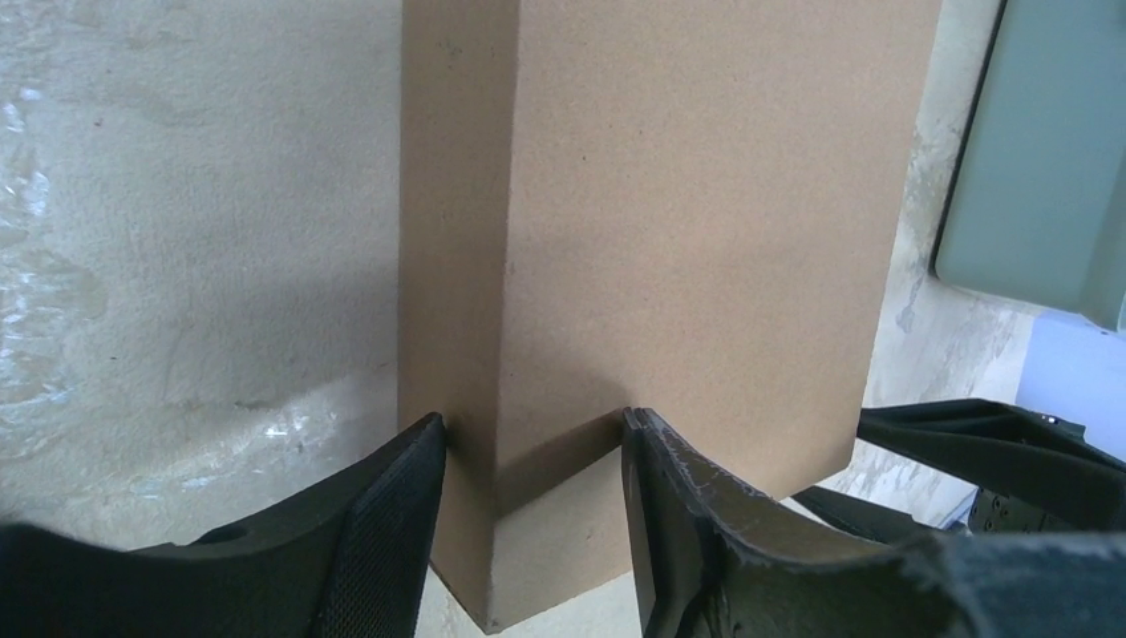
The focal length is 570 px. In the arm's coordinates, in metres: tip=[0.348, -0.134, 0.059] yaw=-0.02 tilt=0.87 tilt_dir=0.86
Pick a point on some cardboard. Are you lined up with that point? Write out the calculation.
Cardboard: at (659, 142)
Going straight down, the gripper lands at: (541, 417)
Error right in the picture ≈ 0.023 m
Error up in the picture ≈ 0.068 m
Picture right, in the arm's axes = (cos(yaw), sin(yaw)) = (cos(-0.02), sin(-0.02)) = (1.000, -0.020)
Picture up, in the arm's axes = (-sin(yaw), cos(yaw)) = (0.020, 1.000)
Move = error right * picture right + error up * picture up = 0.023 * (1.000, -0.020) + 0.068 * (0.020, 1.000) = (0.024, 0.068) m
Goal = tip + move = (0.348, -0.134) + (0.024, 0.068) = (0.372, -0.066) m
Length of the move = sqrt(0.024^2 + 0.068^2) = 0.072 m
Lined up (within 0.02 m)? 0.072 >= 0.02, so no
